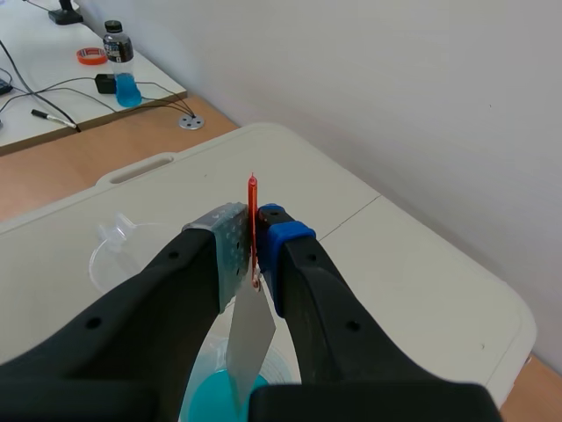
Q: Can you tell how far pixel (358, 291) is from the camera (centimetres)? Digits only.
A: 44.3
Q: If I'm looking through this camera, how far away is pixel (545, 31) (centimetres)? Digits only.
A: 43.9
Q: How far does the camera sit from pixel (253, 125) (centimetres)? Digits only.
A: 65.3
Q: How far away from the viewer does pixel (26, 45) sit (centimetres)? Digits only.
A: 115.0
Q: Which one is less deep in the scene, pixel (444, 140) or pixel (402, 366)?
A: pixel (402, 366)
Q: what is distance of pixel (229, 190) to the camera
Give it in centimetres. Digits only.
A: 53.4
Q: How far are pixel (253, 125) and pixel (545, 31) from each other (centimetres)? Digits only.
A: 45.8
